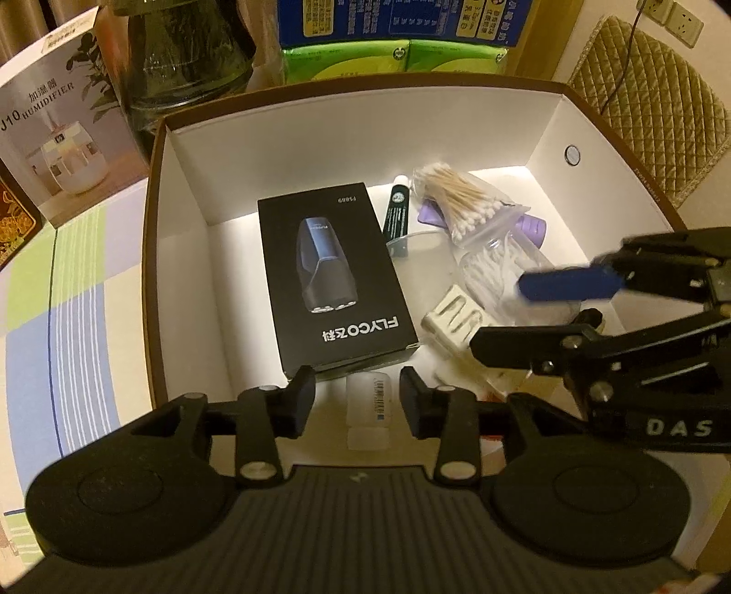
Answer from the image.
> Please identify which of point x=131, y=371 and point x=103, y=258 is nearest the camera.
point x=131, y=371
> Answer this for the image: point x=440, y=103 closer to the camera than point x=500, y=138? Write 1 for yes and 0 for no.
1
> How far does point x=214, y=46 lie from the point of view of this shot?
214 millimetres
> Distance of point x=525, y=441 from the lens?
66 millimetres
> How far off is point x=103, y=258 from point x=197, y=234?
122 millimetres
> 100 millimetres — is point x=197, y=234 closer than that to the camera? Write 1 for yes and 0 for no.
0
